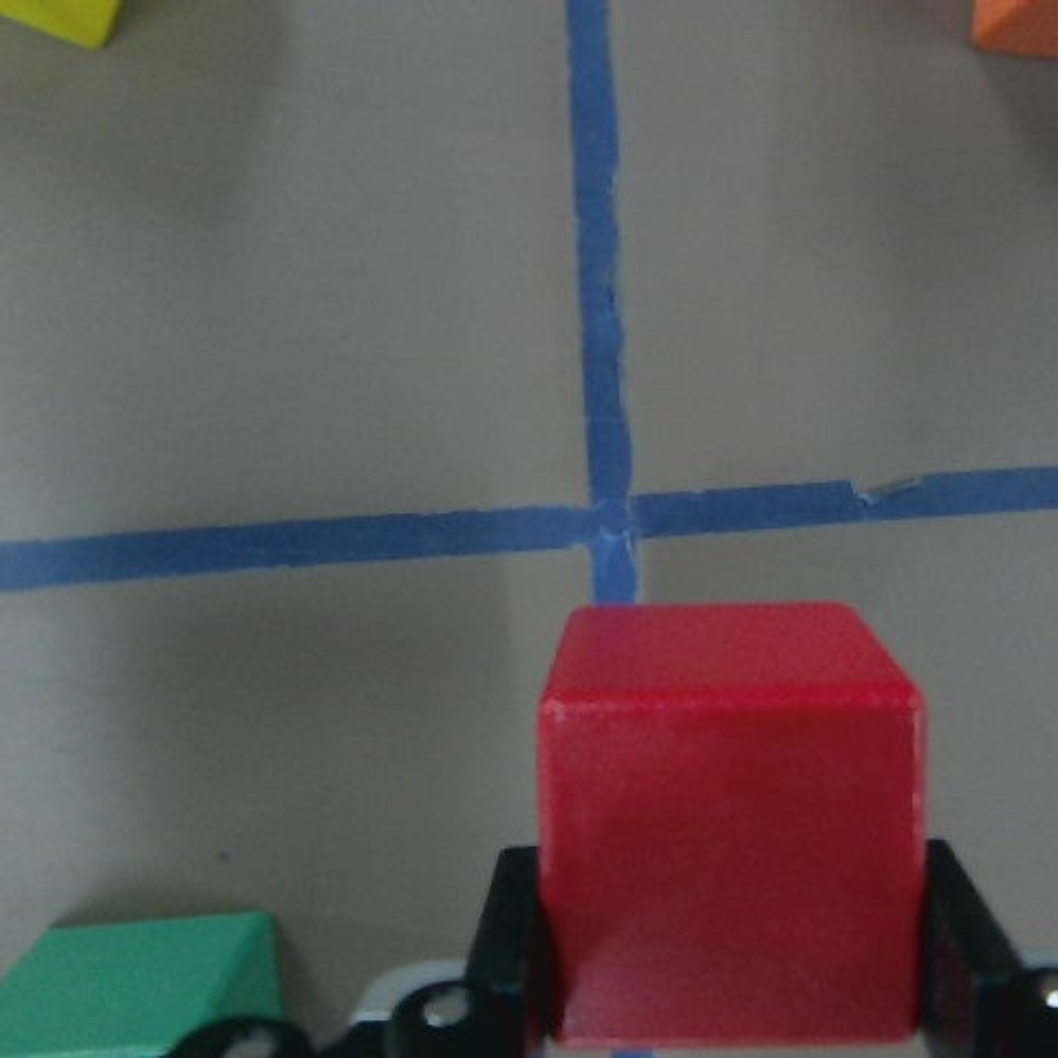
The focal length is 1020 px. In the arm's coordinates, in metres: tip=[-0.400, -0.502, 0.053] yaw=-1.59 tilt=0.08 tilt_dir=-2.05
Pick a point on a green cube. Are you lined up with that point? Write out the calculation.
Green cube: pixel (98, 990)
Going straight down, the gripper lands at: (719, 898)
Error right in the picture ~ -0.112 m
Error up in the picture ~ -0.032 m
Picture right, in the arm's axes = (cos(yaw), sin(yaw)) = (cos(-1.59), sin(-1.59)) = (-0.019, -1.000)
Picture up, in the arm's axes = (-sin(yaw), cos(yaw)) = (1.000, -0.019)
Move = error right * picture right + error up * picture up = -0.112 * (-0.019, -1.000) + (-0.032) * (1.000, -0.019) = (-0.030, 0.113) m
Target = tip + move = (-0.400, -0.502) + (-0.030, 0.113) = (-0.430, -0.389) m
Length of the move = sqrt((-0.030)**2 + 0.113**2) = 0.117 m
Lined up (within 0.02 m)? 0.117 >= 0.02, so no
